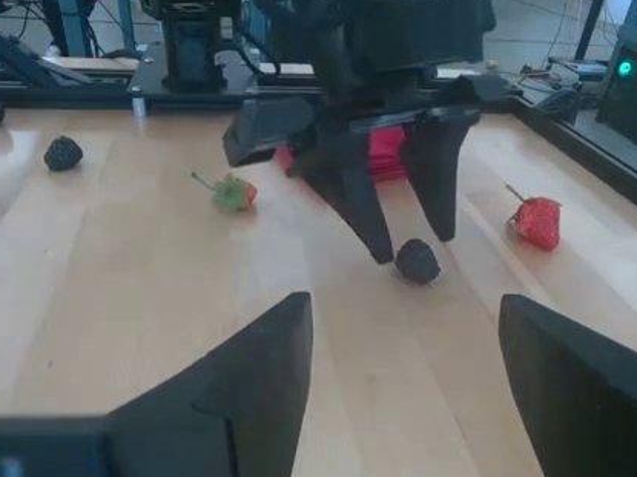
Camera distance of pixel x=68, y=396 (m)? 0.224 m.
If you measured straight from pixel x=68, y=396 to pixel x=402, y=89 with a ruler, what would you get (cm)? 23.6 cm.
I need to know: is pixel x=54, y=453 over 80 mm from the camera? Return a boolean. False
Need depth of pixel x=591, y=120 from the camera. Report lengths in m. 3.053 m.
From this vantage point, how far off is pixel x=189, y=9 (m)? 0.478 m.
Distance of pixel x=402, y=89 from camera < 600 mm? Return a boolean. True
